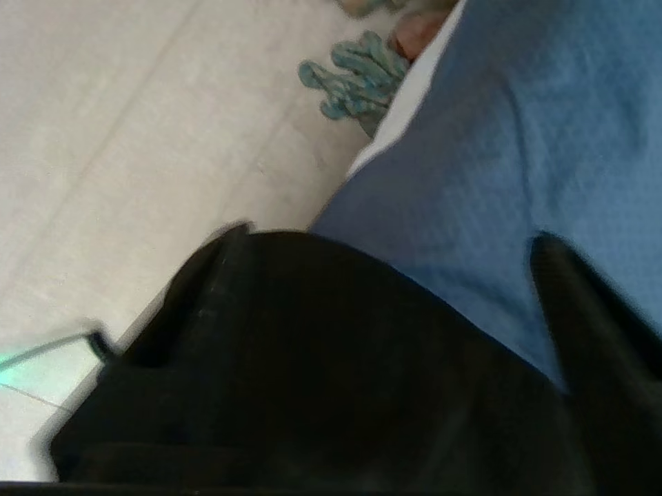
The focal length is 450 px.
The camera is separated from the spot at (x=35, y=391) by 27.2in.
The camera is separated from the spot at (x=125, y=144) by 29.1in.
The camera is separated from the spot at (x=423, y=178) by 8.9in.
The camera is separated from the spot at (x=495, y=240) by 8.2in.
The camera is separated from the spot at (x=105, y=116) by 29.0in.
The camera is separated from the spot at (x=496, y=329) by 8.2in.
